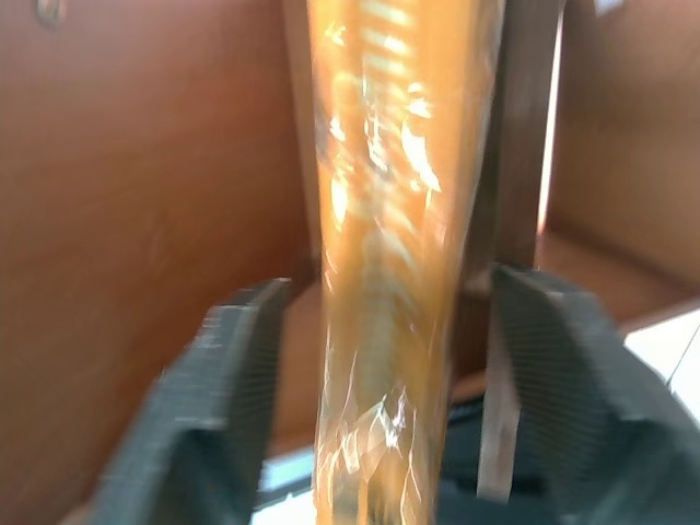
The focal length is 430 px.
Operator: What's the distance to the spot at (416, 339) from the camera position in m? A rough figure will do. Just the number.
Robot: 0.09
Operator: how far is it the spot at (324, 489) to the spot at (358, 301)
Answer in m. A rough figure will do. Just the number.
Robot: 0.05
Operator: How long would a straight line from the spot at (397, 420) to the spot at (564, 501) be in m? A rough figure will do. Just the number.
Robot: 0.04
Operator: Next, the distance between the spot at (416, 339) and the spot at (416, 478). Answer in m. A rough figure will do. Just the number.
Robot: 0.03
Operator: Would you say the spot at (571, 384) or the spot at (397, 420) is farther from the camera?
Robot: spot at (397, 420)
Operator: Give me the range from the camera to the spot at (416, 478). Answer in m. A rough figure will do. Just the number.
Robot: 0.10
